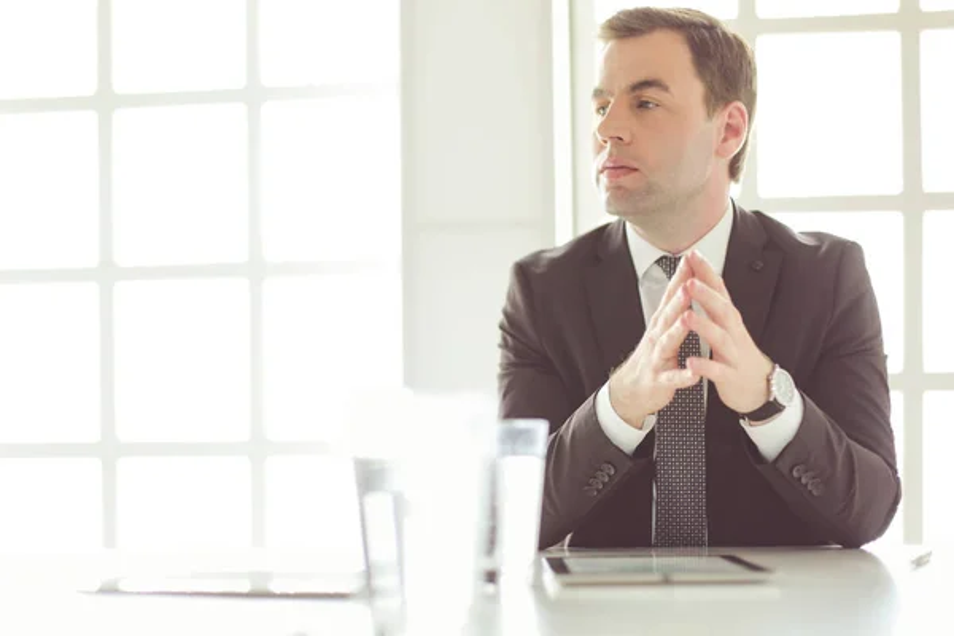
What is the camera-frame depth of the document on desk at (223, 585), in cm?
227.4
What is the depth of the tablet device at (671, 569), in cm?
233.0
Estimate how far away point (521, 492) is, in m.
2.118
